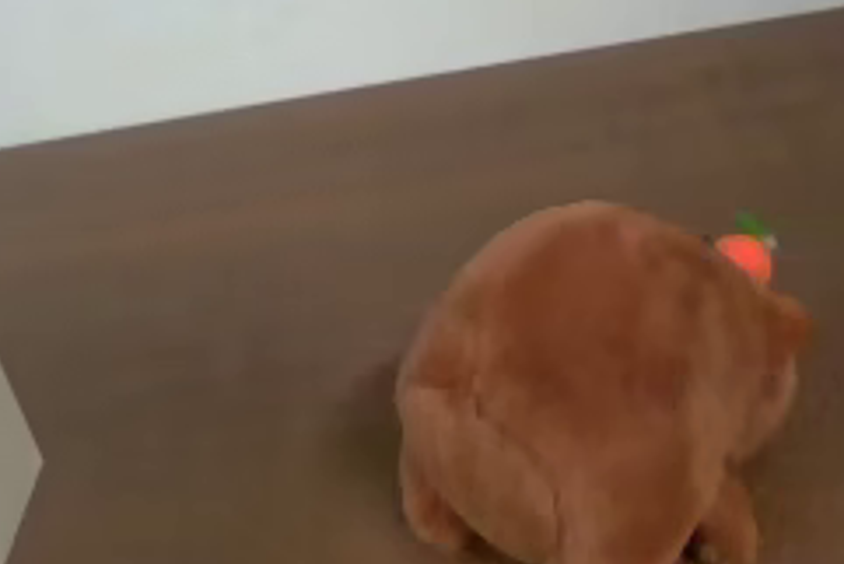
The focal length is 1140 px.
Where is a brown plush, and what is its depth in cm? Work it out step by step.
Location: (597, 376)
Edge pixels: (431, 308), (751, 505)
Apparent size = sqrt((751 - 431)**2 + (505 - 308)**2) = 376 px
Real size ~ 9.9 cm
Distance from the camera = focal length * real size / apparent size = 1140 * 9.9 / 376 = 30.0 cm
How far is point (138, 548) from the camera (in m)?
0.36
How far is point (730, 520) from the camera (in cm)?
29.7
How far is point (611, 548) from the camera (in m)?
0.28
